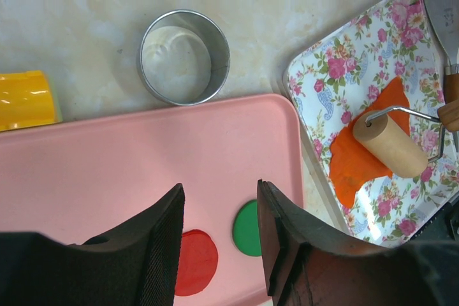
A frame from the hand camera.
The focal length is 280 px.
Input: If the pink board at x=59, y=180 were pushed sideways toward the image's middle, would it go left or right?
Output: right
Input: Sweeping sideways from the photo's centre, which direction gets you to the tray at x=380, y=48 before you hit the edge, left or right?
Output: right
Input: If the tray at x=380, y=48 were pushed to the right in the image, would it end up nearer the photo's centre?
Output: no
